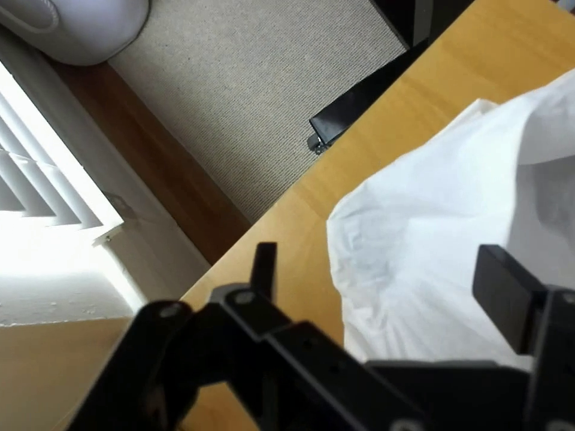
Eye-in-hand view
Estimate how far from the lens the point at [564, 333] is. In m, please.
about 0.097 m
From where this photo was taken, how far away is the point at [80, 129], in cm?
about 115.4 cm
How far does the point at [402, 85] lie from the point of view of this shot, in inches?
about 10.8 in
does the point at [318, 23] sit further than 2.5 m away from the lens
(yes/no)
no
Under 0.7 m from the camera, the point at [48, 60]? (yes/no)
no
